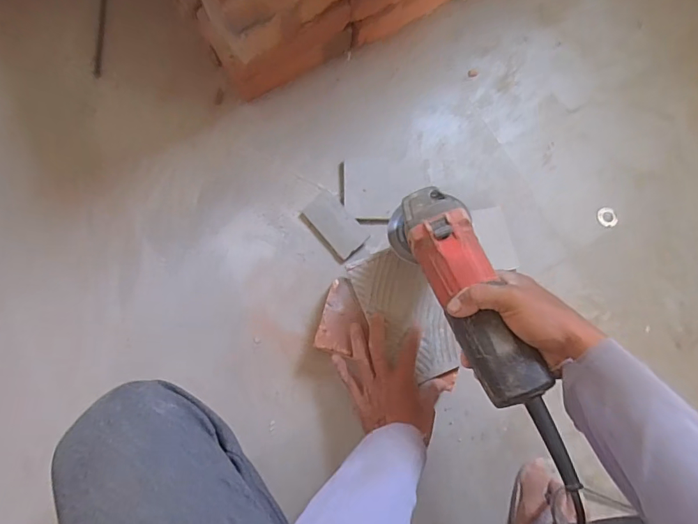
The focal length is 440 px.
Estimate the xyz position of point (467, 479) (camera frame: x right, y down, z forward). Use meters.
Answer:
(0.157, 0.288, 0.585)

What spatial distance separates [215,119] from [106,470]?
0.493 meters

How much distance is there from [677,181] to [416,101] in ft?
1.348

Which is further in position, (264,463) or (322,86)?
(322,86)

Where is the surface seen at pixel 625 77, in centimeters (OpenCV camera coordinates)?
(42.7, -28.6, 68.4)

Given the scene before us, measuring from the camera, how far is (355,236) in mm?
620

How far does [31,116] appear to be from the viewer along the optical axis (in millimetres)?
638

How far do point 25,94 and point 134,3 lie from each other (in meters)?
0.214

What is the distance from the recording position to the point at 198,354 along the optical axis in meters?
0.587

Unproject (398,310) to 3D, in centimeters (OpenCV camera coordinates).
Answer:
(6.3, 6.1, 56.1)

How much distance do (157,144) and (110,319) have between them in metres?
0.255

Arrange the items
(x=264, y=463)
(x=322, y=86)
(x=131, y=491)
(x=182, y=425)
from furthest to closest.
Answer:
(x=322, y=86) → (x=264, y=463) → (x=182, y=425) → (x=131, y=491)

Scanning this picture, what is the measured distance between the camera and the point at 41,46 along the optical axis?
65.4 centimetres

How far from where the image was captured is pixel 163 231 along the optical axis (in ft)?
2.029

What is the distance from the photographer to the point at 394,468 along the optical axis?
0.411m

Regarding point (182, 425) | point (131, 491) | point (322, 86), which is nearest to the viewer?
point (131, 491)

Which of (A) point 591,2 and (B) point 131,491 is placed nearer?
(B) point 131,491

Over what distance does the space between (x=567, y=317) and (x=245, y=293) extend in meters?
0.410

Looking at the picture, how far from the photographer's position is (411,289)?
1.859 feet

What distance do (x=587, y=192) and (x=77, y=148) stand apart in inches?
29.43

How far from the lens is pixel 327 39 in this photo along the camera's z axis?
0.631 meters

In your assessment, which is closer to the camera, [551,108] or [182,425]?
[182,425]

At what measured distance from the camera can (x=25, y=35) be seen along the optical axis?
0.658 metres
